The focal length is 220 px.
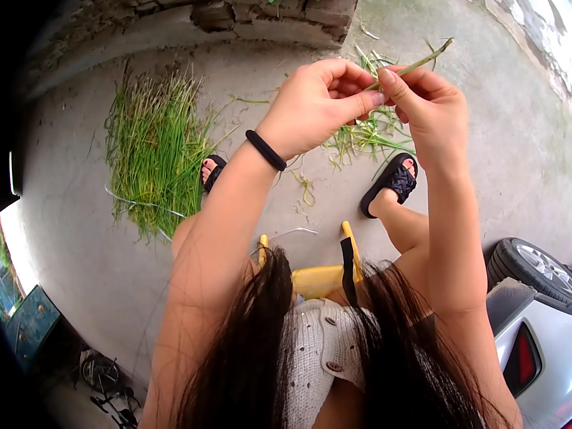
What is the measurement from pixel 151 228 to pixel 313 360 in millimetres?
868

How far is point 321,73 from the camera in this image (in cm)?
15.4

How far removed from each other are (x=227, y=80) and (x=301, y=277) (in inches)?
24.84

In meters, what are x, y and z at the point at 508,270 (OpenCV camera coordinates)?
(0.854, 0.227, 0.497)

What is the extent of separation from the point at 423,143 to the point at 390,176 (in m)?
0.50

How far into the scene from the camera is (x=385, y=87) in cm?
15.4

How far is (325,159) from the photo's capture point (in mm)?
664

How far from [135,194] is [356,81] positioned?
0.87 meters

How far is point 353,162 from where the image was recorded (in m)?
0.67

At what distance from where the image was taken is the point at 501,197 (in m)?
0.64

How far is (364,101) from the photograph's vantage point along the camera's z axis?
6.45 inches

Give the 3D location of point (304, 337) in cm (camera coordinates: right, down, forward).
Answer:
(1.7, 14.1, 22.3)

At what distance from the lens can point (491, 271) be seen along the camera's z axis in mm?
626

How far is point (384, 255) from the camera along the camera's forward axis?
0.82 metres

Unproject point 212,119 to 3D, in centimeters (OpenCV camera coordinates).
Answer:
(-25.3, -31.0, 64.9)

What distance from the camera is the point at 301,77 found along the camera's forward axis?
6.11 inches
